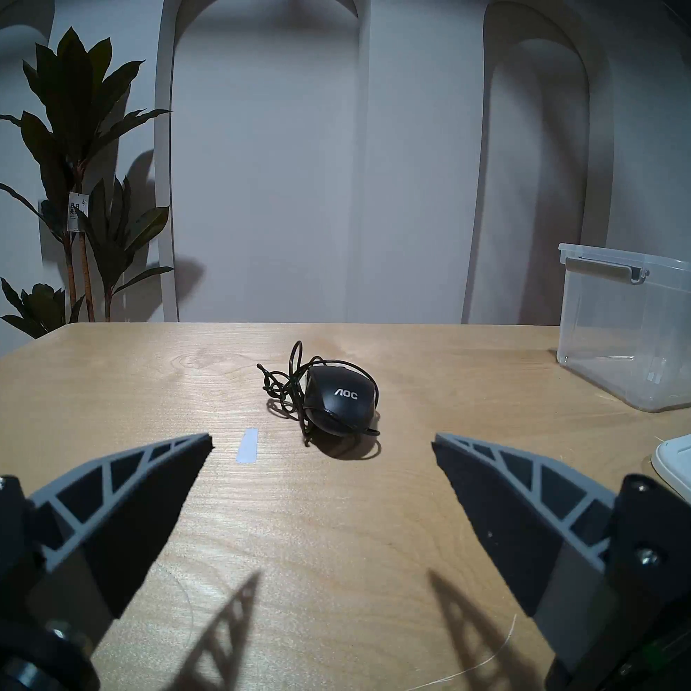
Would a small pan to the left move the storage container near x=656, y=330 closer to the edge of the picture?
[a] yes
[b] no
[a]
On a centred gripper, which side is a bumper pad against the storage container near x=656, y=330 least needed, left or right?
[a] left
[b] right
[a]
